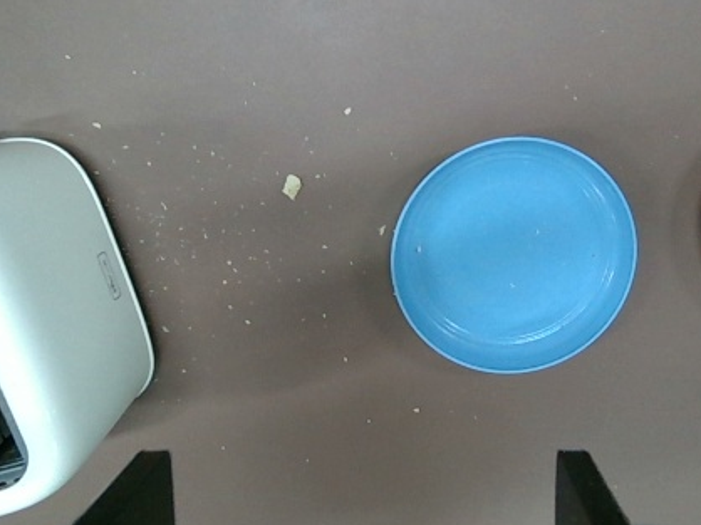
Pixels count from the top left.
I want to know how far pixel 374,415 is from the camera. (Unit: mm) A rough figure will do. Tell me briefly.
584 millimeters from the camera.
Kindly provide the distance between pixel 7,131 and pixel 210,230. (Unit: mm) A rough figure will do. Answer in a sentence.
It comes to 172 millimeters.
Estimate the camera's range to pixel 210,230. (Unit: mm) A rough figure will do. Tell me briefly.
About 539 millimeters from the camera.
